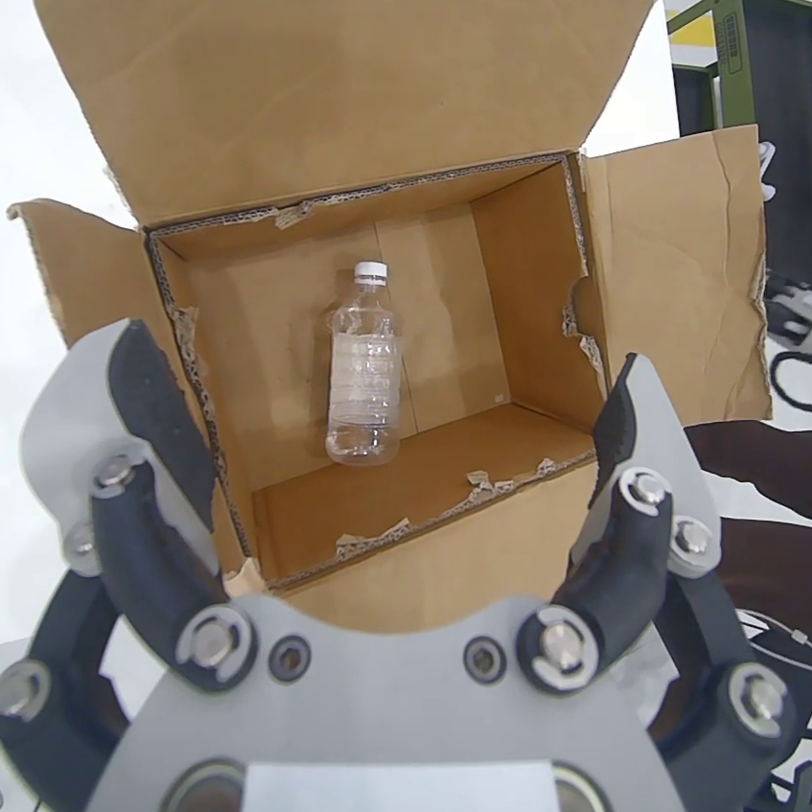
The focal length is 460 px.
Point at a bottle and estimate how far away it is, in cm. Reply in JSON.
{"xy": [363, 404], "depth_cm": 38.6}
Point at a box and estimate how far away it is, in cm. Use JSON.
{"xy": [282, 129], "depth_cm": 22.9}
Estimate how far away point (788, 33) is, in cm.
91.0
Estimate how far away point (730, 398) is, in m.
0.348
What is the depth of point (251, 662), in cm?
6.0
